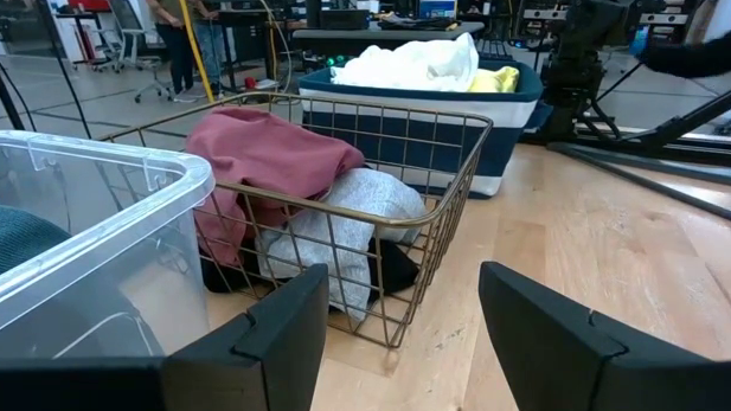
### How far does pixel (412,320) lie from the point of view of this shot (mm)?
295 millimeters

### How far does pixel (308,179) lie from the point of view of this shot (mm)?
307 millimeters

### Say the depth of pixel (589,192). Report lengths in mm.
490 millimeters

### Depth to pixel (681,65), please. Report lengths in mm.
440 millimeters

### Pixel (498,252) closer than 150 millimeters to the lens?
no

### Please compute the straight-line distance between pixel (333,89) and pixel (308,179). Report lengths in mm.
183 millimeters

